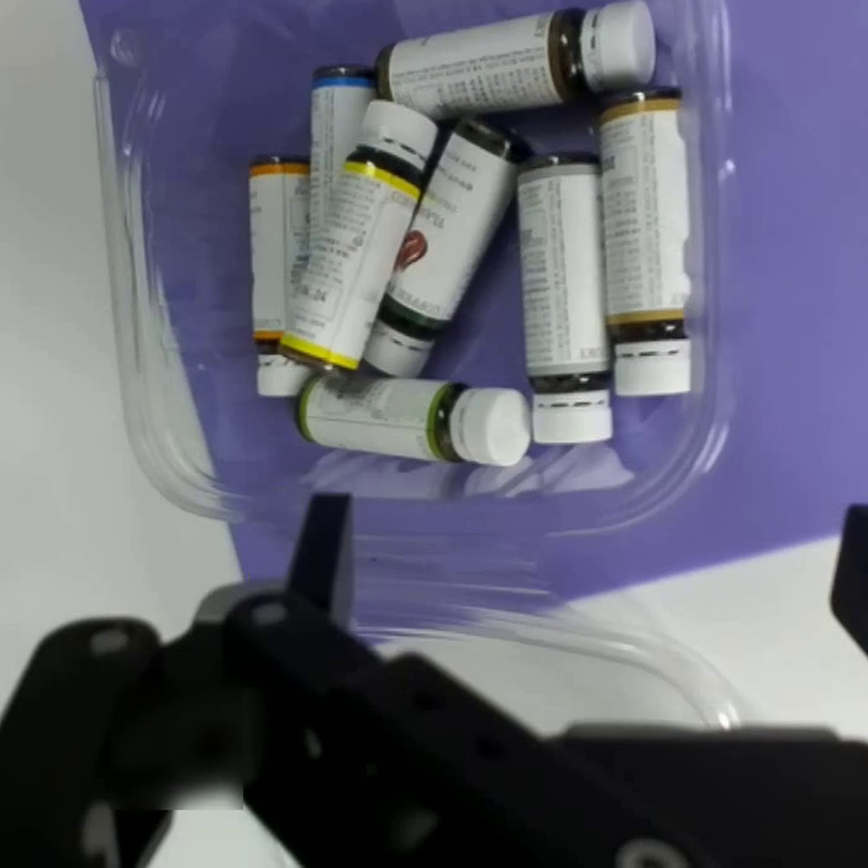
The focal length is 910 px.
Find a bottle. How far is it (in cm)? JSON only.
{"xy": [532, 61], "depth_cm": 24.4}
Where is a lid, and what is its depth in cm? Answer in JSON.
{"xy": [489, 425], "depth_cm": 24.8}
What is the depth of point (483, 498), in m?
0.29
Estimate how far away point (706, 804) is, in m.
0.09
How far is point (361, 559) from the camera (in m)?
0.32
